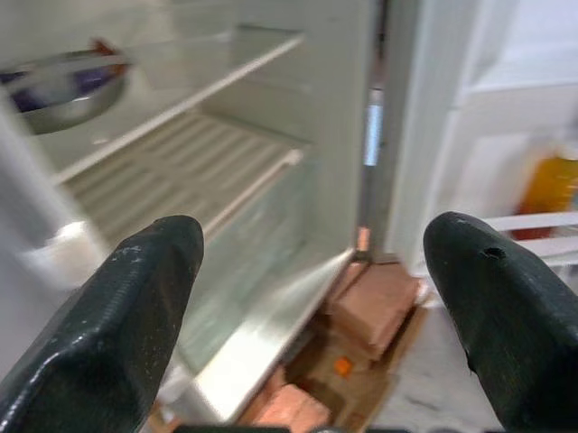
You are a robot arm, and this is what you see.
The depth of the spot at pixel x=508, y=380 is 68 millimetres.
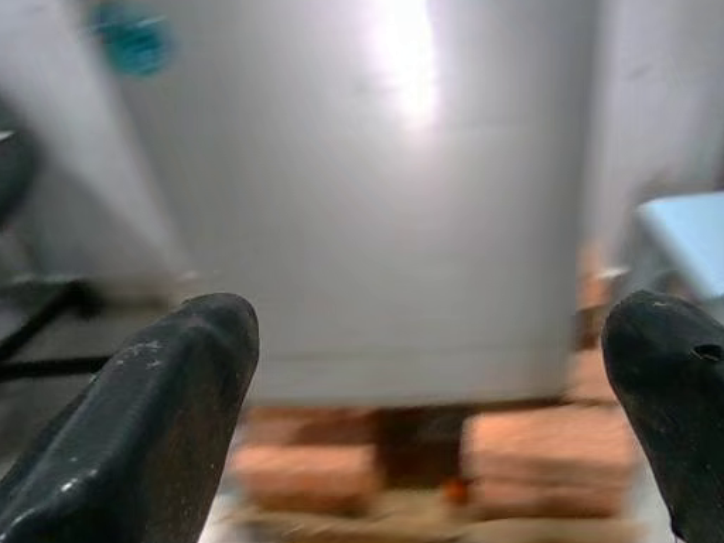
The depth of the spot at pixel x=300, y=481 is 810 millimetres.
